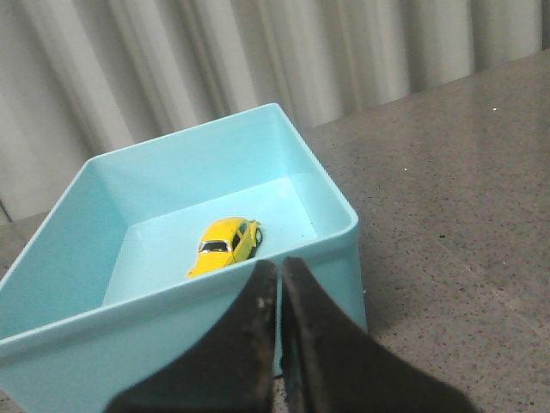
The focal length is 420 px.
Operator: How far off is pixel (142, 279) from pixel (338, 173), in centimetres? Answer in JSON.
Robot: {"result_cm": 27.1}
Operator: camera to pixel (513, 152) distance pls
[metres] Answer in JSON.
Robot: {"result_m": 0.491}
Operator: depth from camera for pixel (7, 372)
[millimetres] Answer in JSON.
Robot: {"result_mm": 243}
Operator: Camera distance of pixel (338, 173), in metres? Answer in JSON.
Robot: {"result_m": 0.551}
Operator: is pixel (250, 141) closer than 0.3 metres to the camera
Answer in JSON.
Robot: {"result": false}
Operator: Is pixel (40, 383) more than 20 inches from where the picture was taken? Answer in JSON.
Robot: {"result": false}
